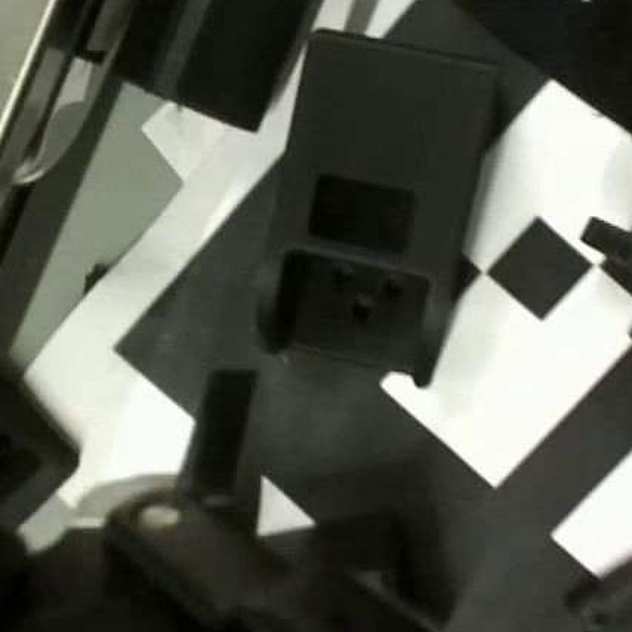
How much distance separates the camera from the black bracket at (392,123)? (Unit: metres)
0.246m or so.
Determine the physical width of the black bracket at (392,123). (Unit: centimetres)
Best guess: 4.4cm.
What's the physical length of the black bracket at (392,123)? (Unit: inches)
Roughly 3.1in.
